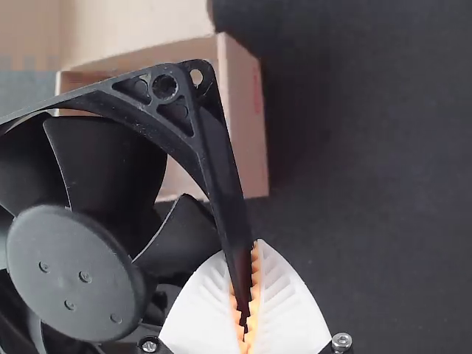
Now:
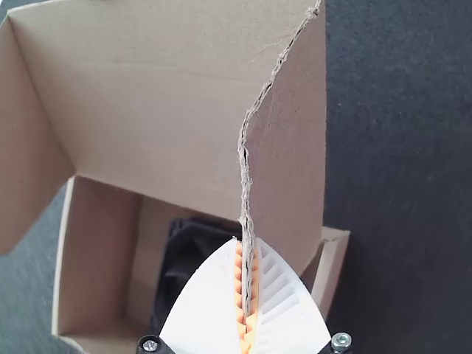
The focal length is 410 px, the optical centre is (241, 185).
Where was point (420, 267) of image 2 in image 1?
[329, 65]
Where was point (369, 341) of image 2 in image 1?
[310, 134]
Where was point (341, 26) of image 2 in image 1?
out of view
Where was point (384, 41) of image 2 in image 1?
out of view
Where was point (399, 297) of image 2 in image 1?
[321, 92]
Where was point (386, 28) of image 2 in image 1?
out of view
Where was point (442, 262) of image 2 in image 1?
[345, 58]
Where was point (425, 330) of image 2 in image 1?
[354, 112]
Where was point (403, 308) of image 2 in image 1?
[328, 99]
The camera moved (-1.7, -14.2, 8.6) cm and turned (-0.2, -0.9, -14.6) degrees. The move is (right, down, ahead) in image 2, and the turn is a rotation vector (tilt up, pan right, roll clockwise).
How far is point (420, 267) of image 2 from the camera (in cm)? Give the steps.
In image 1: (329, 65)
Lens distortion: too large to triangulate
Depth by eye: about 25.5 cm
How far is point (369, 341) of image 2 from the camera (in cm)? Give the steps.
In image 1: (310, 134)
Lens distortion: too large to triangulate
Depth by eye: about 26.2 cm
